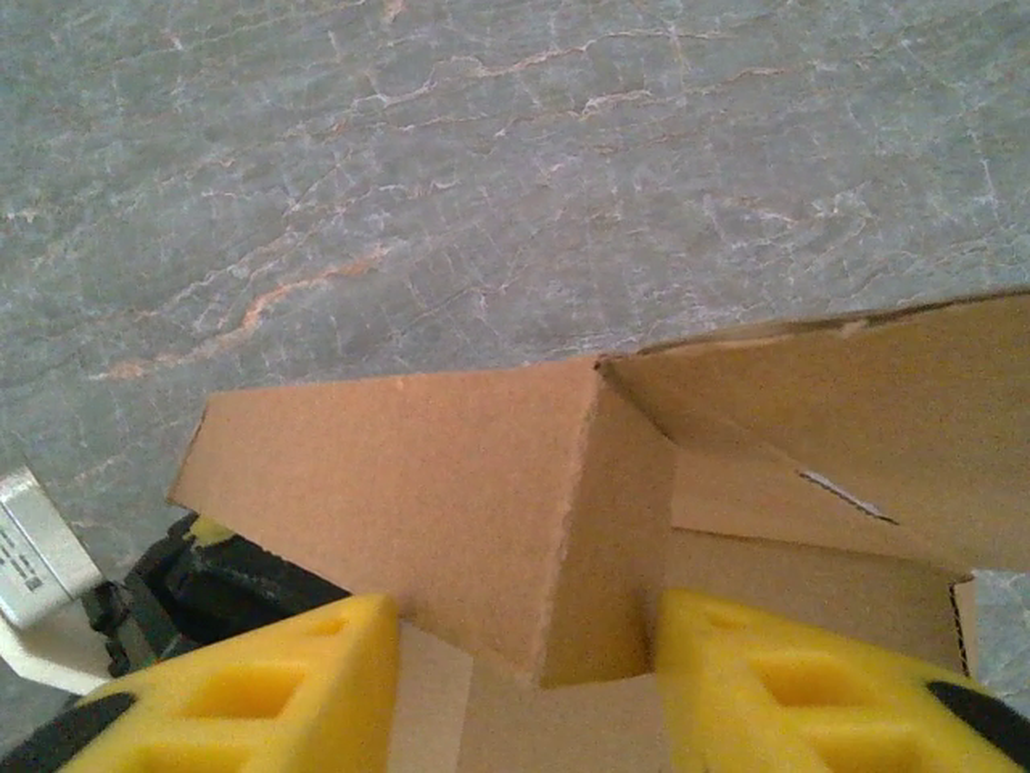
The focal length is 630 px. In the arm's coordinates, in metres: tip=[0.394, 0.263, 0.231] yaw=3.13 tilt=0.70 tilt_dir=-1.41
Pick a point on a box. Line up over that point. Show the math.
Box: at (544, 543)
Spot straight below the gripper: (524, 618)
Gap right in the picture ≈ 0.006 m
Gap up in the picture ≈ 0.011 m
Picture right, in the arm's axes = (cos(yaw), sin(yaw)) = (cos(3.13), sin(3.13)) = (-1.000, 0.012)
Picture up, in the arm's axes = (-sin(yaw), cos(yaw)) = (-0.012, -1.000)
Move = gap right * picture right + gap up * picture up = 0.006 * (-1.000, 0.012) + 0.011 * (-0.012, -1.000) = (-0.006, -0.011) m
New position = tip + move = (0.394, 0.263) + (-0.006, -0.011) = (0.388, 0.252) m
Distance to move = sqrt((-0.006)^2 + (-0.011)^2) = 0.013 m
Lined up already (within 0.02 m)? 0.013 < 0.02, so yes
